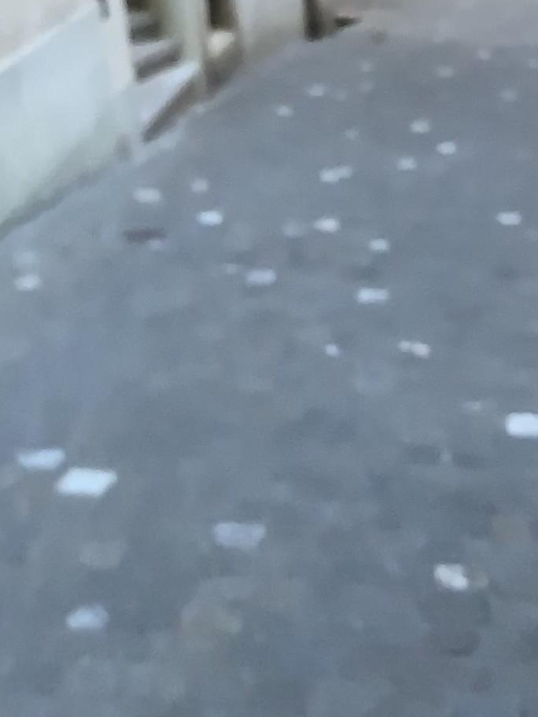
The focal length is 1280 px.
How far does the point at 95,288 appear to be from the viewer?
14.2 feet

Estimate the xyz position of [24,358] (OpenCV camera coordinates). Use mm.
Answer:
(-705, -2, 3716)

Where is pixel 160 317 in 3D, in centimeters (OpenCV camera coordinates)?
(-34, -13, 400)

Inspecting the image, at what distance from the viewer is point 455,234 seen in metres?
4.70

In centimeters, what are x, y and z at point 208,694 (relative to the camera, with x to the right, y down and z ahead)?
(-10, 54, 212)

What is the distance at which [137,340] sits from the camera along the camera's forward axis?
3.81m

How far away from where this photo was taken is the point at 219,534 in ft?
8.64

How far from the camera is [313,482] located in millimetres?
2849

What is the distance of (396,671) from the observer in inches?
85.3

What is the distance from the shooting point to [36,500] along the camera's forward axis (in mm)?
2823

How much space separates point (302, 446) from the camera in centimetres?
303

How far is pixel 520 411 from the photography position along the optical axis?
3.18m
